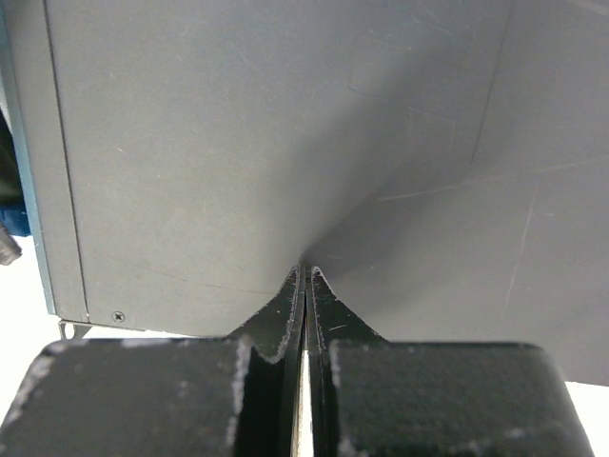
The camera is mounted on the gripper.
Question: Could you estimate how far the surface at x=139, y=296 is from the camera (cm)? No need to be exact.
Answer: 16

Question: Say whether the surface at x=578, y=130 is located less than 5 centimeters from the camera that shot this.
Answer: No

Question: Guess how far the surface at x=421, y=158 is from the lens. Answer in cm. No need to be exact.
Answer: 13

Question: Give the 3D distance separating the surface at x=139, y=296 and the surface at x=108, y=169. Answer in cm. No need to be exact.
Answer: 5

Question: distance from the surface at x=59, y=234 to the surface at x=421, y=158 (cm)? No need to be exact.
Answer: 15

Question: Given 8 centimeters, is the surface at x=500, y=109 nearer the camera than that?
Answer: No

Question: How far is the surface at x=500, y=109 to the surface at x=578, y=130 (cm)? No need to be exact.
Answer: 3

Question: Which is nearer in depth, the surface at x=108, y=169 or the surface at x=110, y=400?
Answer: surface at x=110, y=400

